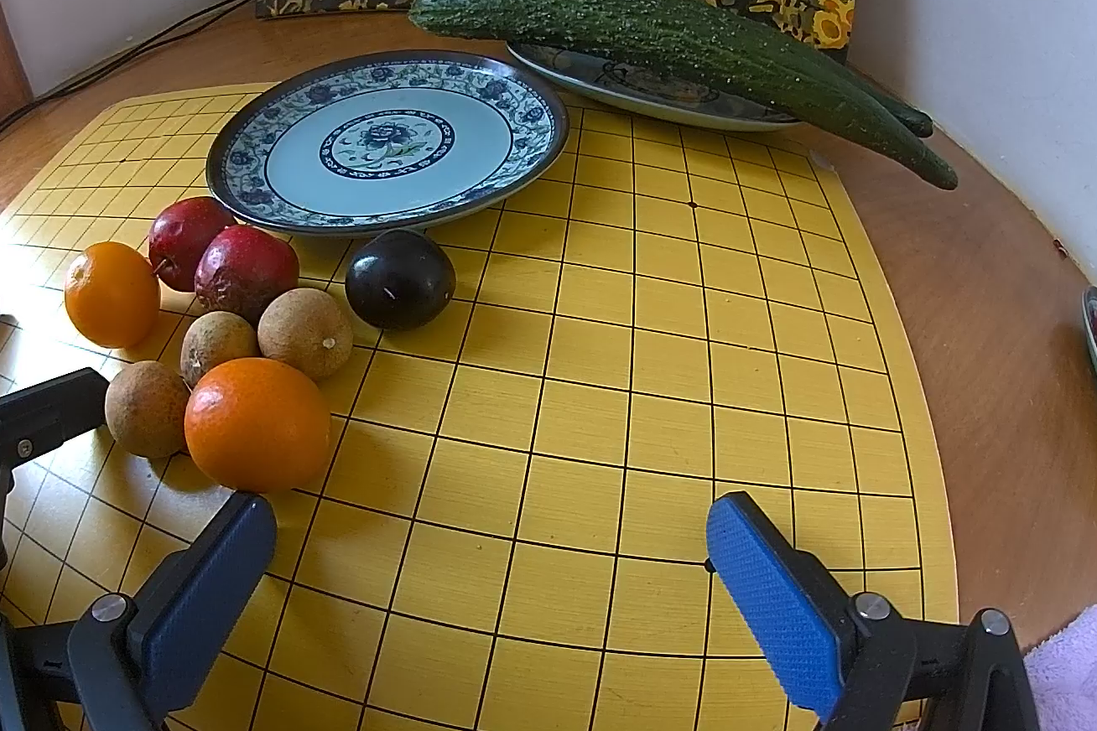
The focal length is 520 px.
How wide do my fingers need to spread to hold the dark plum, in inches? approximately 1.1 inches
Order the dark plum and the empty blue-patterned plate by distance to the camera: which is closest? the dark plum
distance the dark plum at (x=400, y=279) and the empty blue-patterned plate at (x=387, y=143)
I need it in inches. approximately 3.9 inches
